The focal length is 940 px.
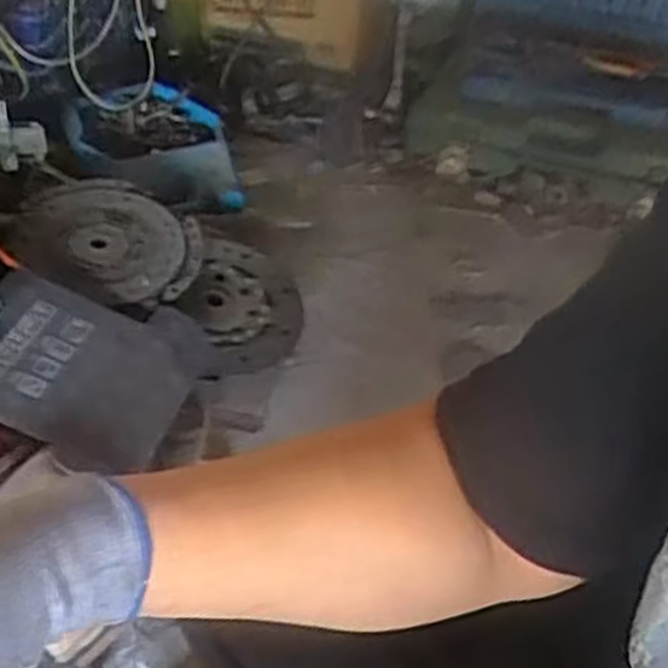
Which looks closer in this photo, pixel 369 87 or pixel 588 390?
pixel 588 390

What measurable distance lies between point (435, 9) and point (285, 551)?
1.649m

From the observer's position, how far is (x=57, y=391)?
3.025ft

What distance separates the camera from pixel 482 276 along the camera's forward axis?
4.714 ft

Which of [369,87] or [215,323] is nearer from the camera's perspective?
[215,323]

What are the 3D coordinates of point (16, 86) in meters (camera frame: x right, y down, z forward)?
(-0.465, -0.362, 1.367)

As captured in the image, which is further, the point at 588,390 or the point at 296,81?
the point at 296,81

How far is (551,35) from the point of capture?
1.750m

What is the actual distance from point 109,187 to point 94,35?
412 millimetres

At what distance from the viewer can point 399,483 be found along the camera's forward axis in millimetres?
376

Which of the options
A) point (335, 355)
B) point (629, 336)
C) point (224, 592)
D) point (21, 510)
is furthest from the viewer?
point (335, 355)

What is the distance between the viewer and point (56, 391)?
3.023 feet

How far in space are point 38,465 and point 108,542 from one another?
56.3cm

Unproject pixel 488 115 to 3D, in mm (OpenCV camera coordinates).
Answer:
(244, -349, 1588)

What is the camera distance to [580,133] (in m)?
1.559

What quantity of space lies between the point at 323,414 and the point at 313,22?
2.539 feet

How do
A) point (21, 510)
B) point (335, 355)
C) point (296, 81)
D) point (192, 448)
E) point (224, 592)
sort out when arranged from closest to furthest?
point (21, 510) → point (224, 592) → point (192, 448) → point (335, 355) → point (296, 81)

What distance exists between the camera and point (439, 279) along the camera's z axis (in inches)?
55.68

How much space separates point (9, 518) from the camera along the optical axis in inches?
11.22

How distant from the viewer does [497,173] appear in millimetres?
1546

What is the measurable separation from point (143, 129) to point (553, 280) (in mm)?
644

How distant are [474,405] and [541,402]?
3.0cm

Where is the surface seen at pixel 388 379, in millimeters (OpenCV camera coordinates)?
(71, 63, 1281)
